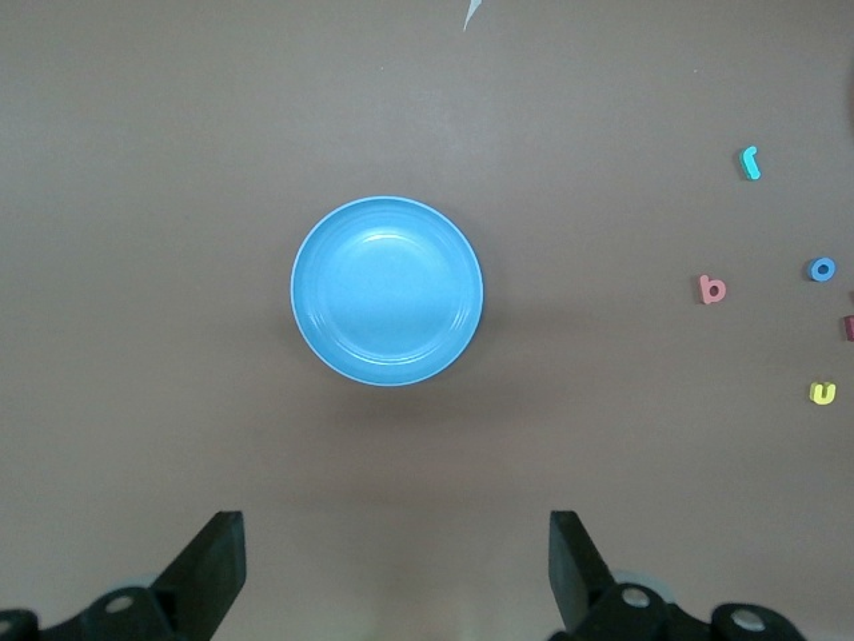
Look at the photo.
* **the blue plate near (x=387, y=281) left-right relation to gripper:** left
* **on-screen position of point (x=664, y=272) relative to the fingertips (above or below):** above
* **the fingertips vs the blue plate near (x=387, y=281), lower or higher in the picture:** lower
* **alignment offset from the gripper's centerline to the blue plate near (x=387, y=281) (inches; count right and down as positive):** [-1.4, -3.0]
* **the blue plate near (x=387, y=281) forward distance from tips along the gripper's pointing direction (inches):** 15.3
